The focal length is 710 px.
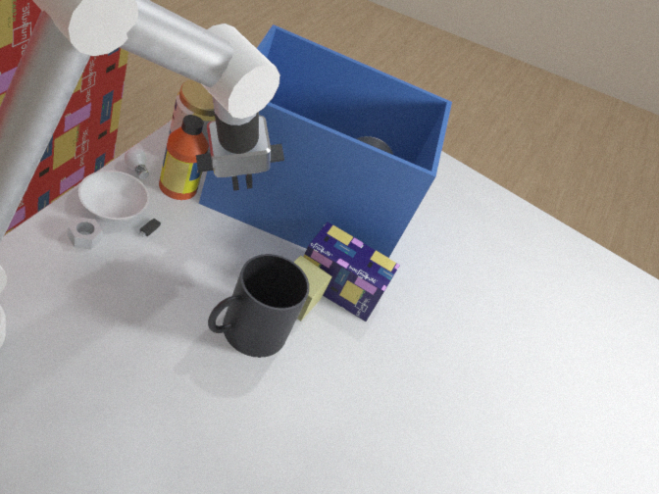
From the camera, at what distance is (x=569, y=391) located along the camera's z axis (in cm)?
108.2

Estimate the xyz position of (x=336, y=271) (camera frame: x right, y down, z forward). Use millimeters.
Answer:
(11, 35, 1009)

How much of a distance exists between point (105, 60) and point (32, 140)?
1005 mm

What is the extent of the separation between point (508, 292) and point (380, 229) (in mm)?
284

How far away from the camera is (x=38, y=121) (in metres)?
0.641

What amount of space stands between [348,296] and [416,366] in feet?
0.454

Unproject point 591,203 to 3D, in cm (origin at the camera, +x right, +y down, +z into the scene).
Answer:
(101.6, -16.9, 276.5)

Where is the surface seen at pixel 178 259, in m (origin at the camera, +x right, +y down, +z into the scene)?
(-0.214, 0.017, 1.010)

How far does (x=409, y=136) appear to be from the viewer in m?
1.154

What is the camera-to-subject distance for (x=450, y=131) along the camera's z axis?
2784mm

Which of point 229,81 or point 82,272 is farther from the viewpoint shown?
point 82,272

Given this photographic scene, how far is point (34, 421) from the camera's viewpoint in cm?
79.0

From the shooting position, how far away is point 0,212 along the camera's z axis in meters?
0.689

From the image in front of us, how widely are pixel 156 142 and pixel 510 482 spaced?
74.1cm

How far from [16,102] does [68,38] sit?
3.42 inches

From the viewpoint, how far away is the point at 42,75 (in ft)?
2.024

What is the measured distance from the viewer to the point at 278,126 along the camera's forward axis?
966 mm

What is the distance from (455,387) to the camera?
1.016m

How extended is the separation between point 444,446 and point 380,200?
1.134 feet
